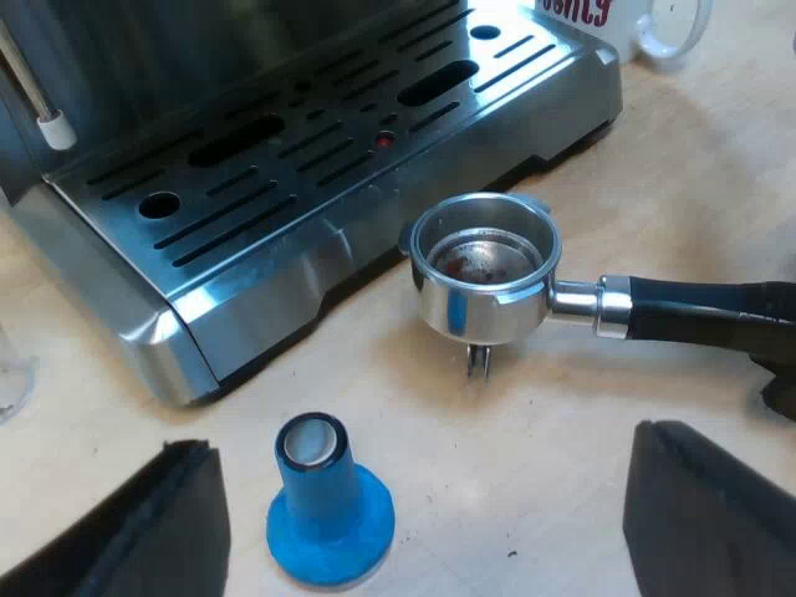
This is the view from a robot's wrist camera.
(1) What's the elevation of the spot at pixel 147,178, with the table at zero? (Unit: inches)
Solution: 2
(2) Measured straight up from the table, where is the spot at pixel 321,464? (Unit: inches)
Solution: 3
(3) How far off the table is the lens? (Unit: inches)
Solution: 11
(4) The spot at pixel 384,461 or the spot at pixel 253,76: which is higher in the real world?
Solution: spot at pixel 253,76
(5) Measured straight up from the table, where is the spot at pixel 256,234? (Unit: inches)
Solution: 2
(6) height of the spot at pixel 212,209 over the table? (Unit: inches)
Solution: 2
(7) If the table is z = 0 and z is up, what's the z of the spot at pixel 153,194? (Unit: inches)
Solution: 2
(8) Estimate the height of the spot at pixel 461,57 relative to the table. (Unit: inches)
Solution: 2
